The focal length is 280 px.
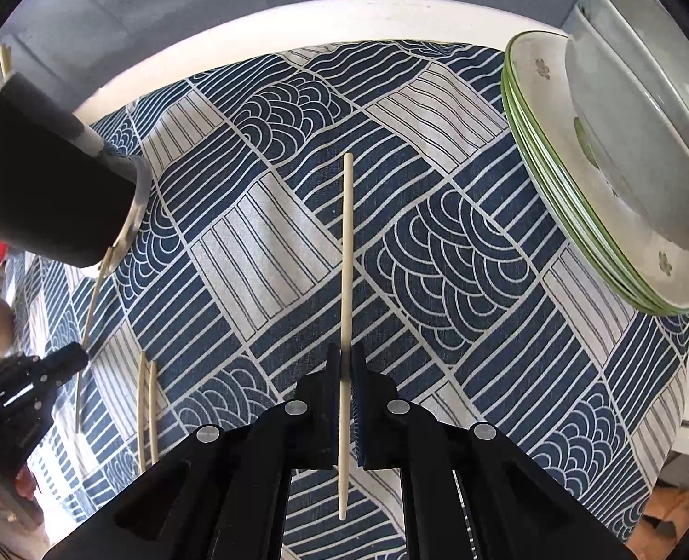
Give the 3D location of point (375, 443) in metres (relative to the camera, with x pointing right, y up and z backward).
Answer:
(0.009, -0.045, -0.069)

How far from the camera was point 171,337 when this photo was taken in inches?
5.93

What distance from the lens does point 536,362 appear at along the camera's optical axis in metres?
0.120

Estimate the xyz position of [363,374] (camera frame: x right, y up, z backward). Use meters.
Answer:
(0.007, -0.034, -0.098)

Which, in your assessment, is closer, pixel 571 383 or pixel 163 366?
pixel 571 383

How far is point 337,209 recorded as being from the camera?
0.149m

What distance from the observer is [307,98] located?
6.59 inches

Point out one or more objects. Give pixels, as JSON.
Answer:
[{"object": "holder", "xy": [49, 178]}]

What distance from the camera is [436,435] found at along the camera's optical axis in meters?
0.065

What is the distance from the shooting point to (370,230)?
0.144 m

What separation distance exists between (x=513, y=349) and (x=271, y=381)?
0.415ft

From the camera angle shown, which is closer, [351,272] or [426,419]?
[426,419]

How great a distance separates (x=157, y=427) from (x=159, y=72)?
1.248 feet

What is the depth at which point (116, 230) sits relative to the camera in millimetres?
159

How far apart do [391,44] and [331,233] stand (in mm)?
174

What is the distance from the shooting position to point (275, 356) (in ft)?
0.458

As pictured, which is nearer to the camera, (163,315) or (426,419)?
(426,419)
